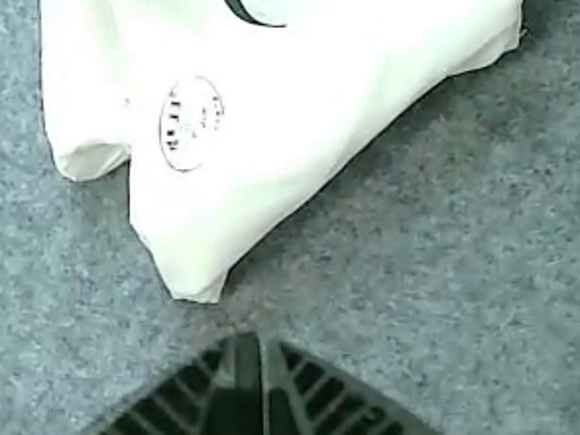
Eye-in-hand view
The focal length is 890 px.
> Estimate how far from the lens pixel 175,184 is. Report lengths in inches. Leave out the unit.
9.2
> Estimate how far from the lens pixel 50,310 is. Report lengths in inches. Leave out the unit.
10.5
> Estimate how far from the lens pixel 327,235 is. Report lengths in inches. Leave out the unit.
9.8
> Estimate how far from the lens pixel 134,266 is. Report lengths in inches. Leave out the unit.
10.3
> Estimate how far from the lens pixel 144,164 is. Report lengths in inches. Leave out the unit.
9.4
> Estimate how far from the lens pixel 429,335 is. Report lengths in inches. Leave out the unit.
9.4
